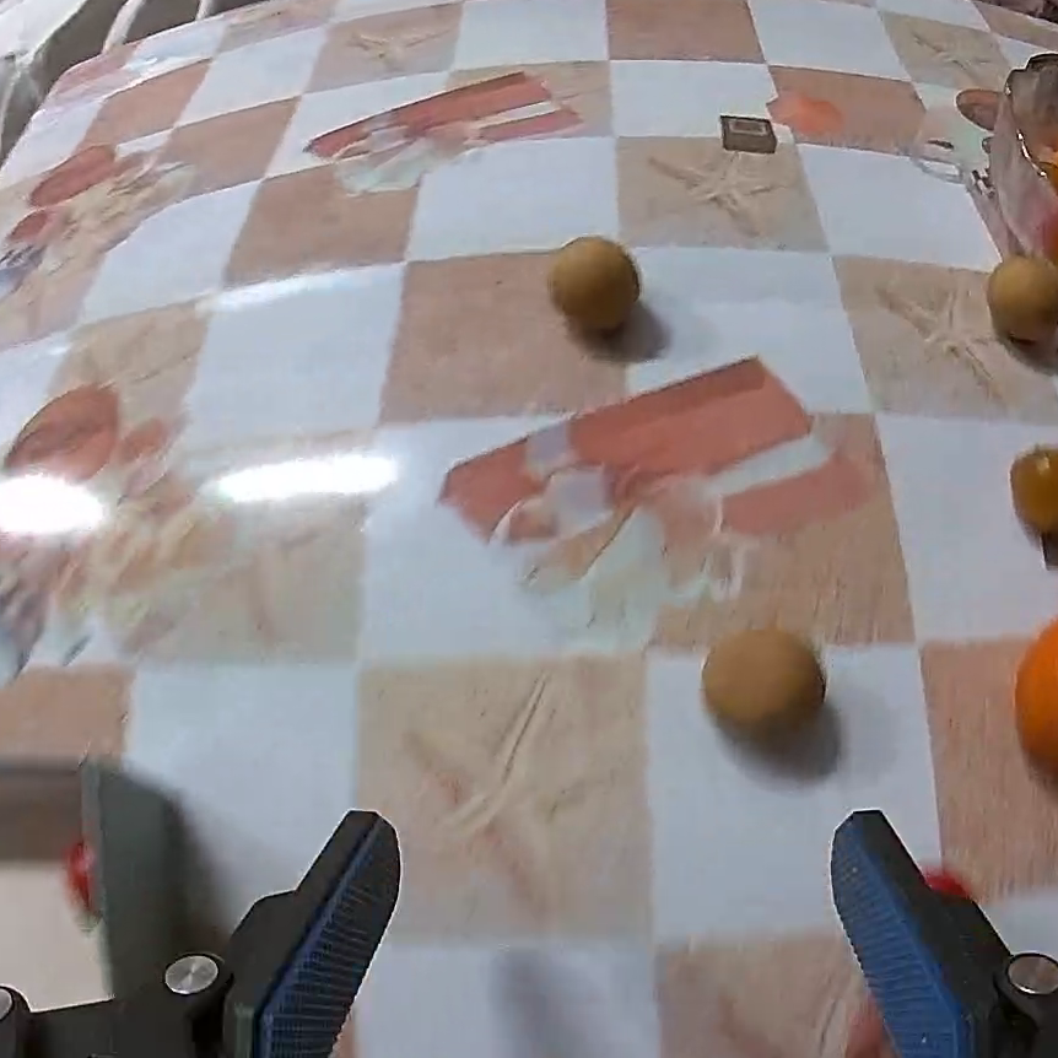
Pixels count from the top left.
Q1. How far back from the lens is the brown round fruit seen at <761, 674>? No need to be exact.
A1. About 6 inches

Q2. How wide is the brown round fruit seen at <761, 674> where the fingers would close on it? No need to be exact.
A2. About 1 inch

